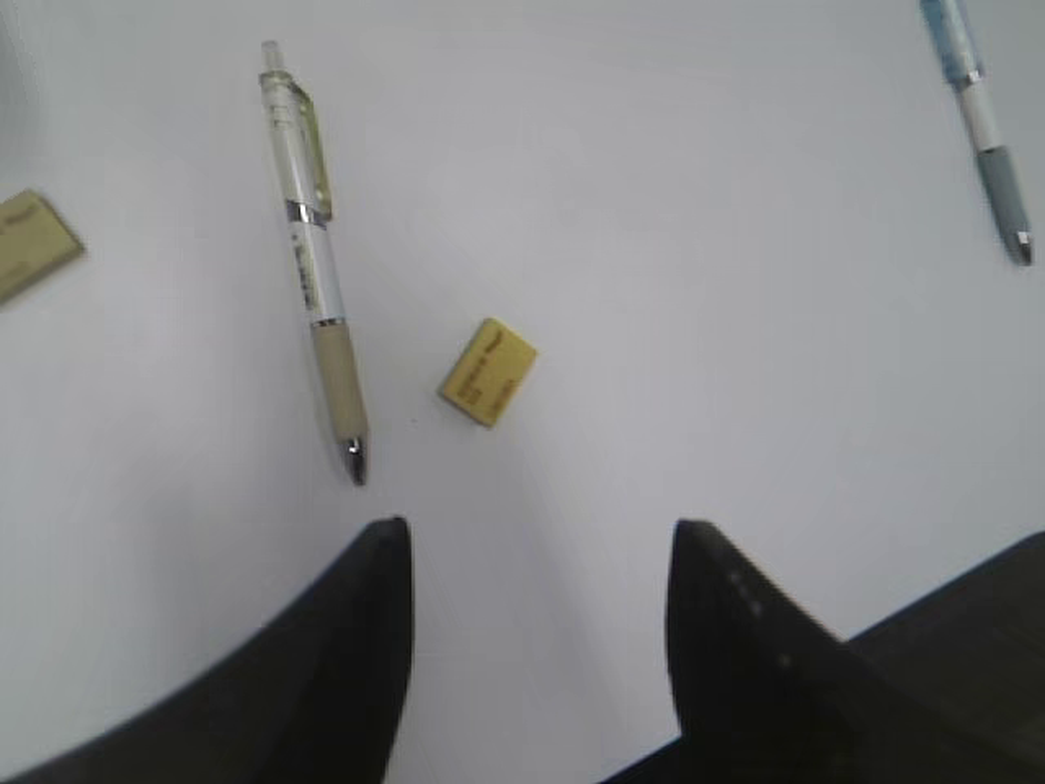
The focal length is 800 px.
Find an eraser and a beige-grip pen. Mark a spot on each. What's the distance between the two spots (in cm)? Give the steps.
Eraser: pixel (487, 369), depth ≈ 27.2 cm
Beige-grip pen: pixel (314, 270), depth ≈ 25.7 cm
Gap across the image ≈ 6.3 cm
Depth gap = 27.2 − 25.7 = 1.5 cm
Total distance = √(gap across the image² + depth gap²) = √(6.3² + 1.5²) = 6.5 cm
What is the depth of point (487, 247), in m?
0.285
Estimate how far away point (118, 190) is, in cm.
24.8
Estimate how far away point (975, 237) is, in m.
0.358
